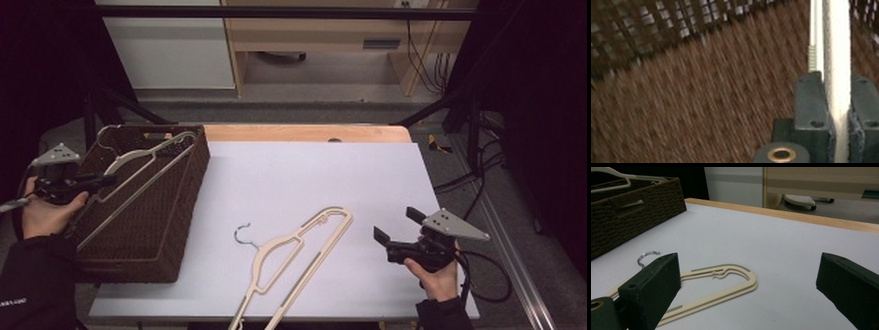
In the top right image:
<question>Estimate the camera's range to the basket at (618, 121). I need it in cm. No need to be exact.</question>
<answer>about 30 centimetres</answer>
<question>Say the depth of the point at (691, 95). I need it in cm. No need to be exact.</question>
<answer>about 30 centimetres</answer>
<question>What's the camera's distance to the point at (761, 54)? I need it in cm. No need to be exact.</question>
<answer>about 31 centimetres</answer>
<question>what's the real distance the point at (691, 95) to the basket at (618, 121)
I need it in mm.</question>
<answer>about 62 millimetres</answer>
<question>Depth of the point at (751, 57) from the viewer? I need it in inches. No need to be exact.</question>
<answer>about 12 inches</answer>
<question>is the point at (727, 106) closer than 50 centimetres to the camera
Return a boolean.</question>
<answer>true</answer>
